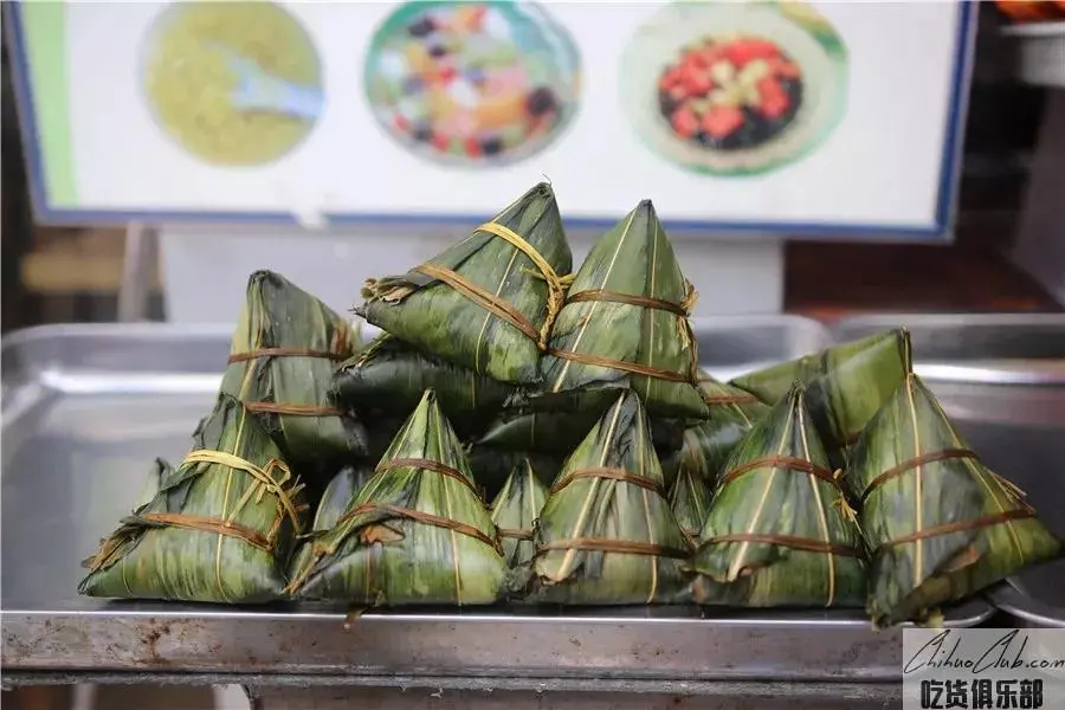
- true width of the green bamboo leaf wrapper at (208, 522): 9.0 centimetres.
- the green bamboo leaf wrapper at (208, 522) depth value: 44.4 centimetres.
